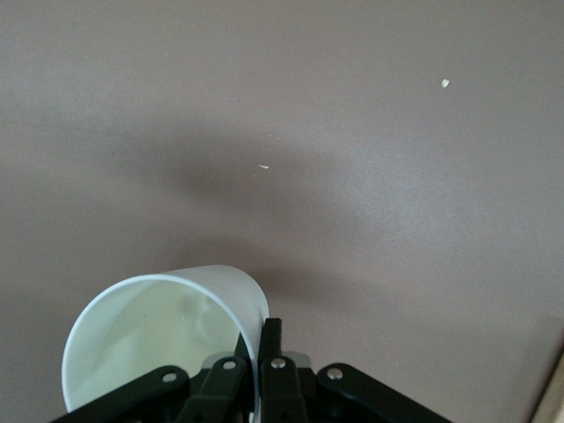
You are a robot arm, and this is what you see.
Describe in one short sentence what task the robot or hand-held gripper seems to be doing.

The gripper is holding a white cup by its rim above a plain surface.

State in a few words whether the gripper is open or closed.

Closed on the cup's rim

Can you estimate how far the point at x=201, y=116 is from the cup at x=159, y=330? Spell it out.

Fourteen centimetres

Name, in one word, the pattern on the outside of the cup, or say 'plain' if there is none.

Plain

